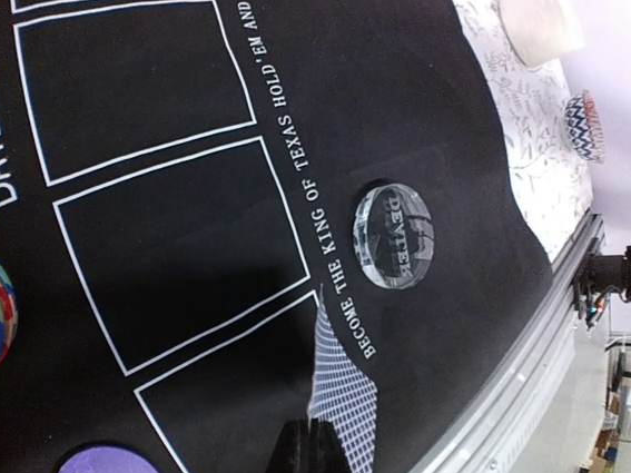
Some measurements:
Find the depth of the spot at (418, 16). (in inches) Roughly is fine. 10
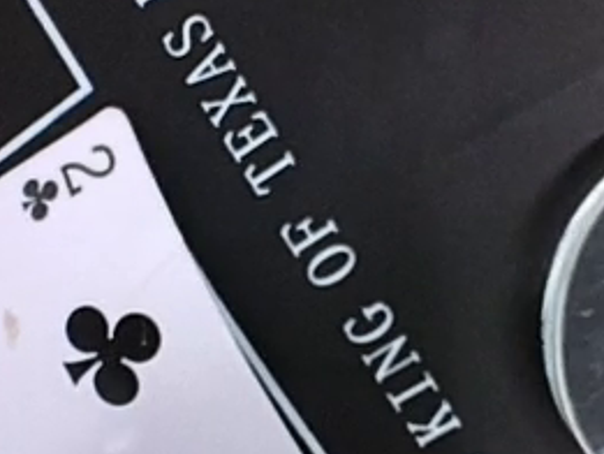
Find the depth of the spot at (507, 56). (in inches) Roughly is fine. 4
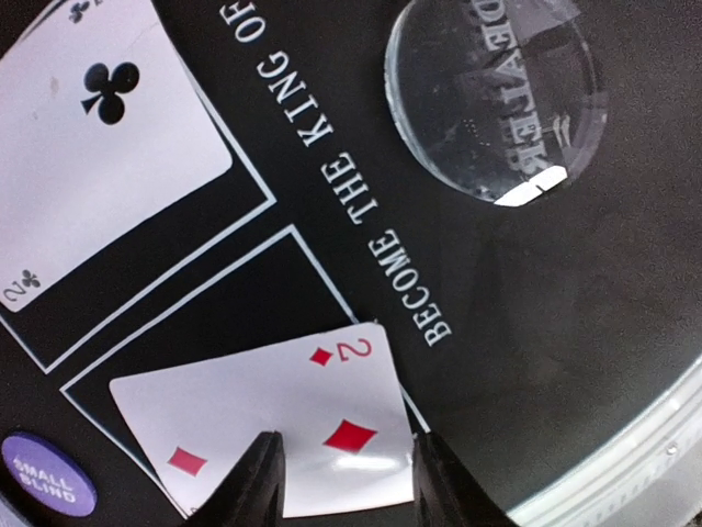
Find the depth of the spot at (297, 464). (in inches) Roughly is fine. 4
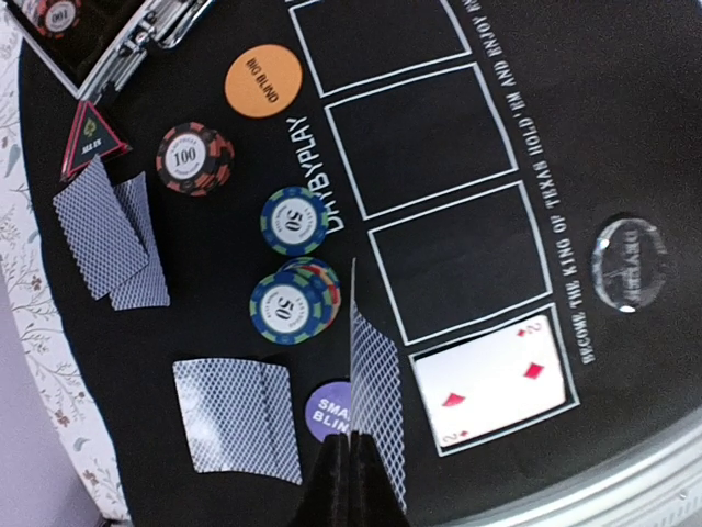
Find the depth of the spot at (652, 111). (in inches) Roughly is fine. 7
